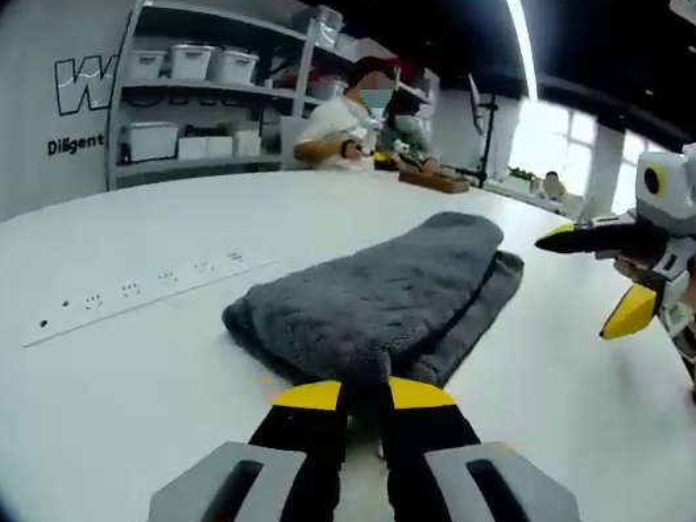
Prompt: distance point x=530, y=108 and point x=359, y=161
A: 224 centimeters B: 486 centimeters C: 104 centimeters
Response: B

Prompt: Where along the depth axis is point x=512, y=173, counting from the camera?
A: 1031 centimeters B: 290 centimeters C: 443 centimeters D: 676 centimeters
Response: B

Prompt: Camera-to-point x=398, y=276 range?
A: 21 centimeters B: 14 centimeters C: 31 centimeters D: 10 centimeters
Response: A

